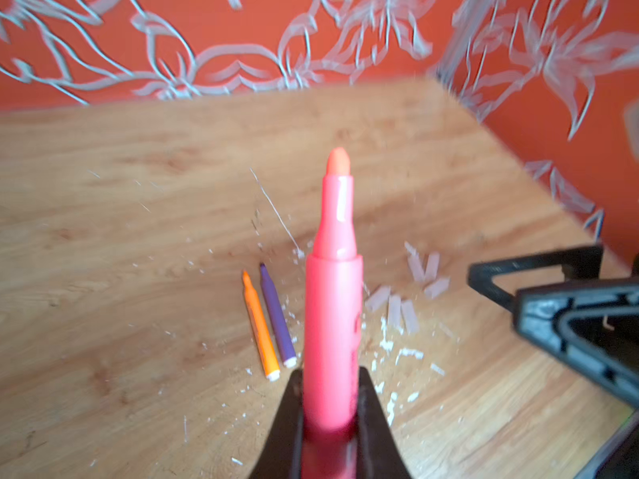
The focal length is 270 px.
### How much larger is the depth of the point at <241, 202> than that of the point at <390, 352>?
Roughly 7.3 centimetres

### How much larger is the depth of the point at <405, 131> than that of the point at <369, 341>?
Roughly 23.6 centimetres

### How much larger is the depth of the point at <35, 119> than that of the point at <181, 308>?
Roughly 10.1 centimetres

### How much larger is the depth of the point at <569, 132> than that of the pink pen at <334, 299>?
Roughly 49.4 centimetres

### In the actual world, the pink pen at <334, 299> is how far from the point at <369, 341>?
Roughly 29.4 centimetres

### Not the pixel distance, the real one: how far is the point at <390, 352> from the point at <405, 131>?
Roughly 43.3 centimetres

